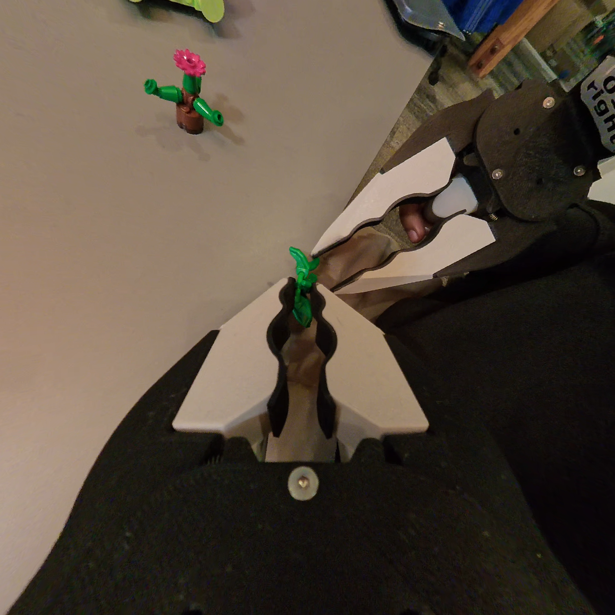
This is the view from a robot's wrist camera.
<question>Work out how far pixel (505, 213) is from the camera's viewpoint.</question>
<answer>approx. 153 mm</answer>
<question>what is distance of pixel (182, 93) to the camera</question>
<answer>approx. 145 mm</answer>
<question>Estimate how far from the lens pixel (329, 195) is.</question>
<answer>approx. 199 mm</answer>
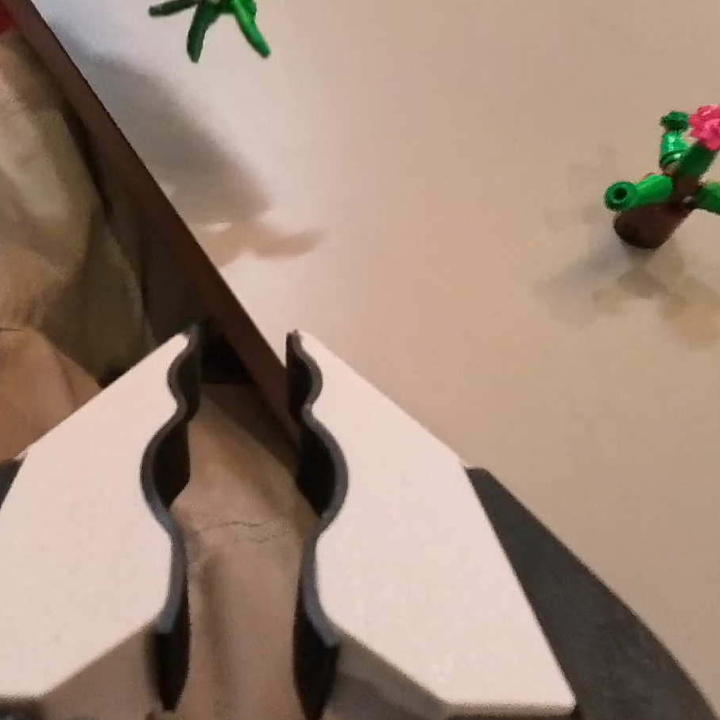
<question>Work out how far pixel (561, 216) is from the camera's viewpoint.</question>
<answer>approx. 207 mm</answer>
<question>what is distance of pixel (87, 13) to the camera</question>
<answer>approx. 225 mm</answer>
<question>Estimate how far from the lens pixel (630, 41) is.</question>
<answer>approx. 251 mm</answer>
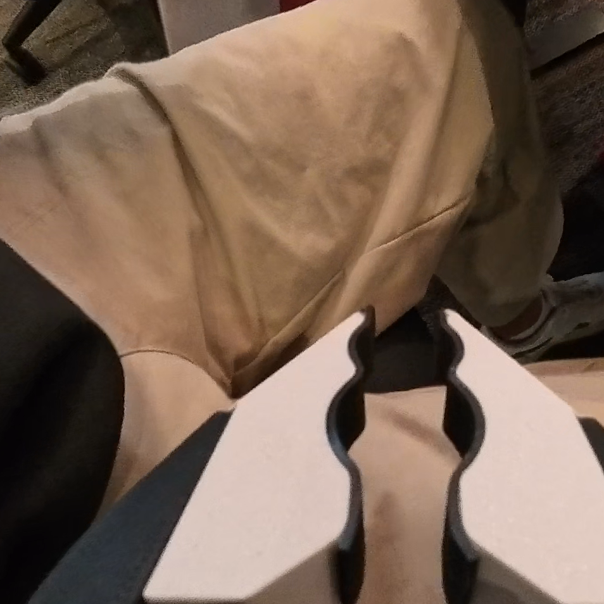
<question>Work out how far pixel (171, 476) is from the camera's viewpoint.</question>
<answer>approx. 84 mm</answer>
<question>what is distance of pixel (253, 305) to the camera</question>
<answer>approx. 296 mm</answer>
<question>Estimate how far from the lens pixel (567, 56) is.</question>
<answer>approx. 1029 mm</answer>
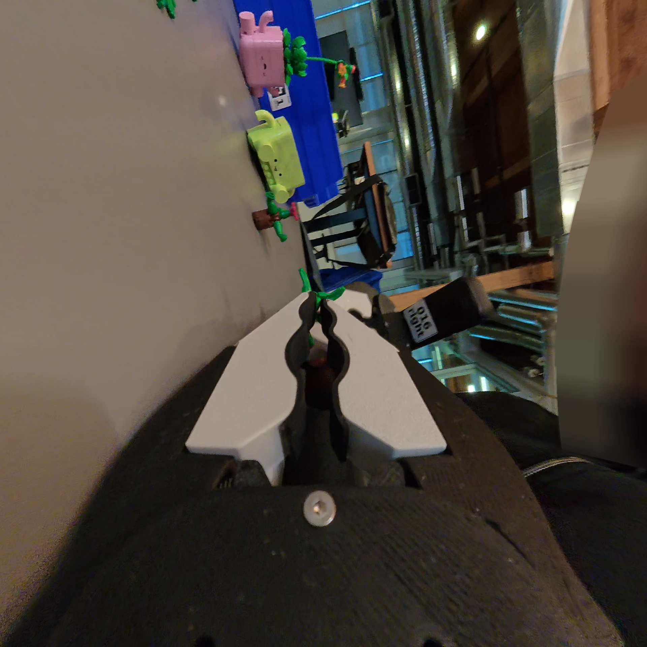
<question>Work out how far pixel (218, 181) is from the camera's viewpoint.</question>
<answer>approx. 170 mm</answer>
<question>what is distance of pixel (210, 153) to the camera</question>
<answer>approx. 167 mm</answer>
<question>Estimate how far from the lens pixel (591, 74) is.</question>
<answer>approx. 2420 mm</answer>
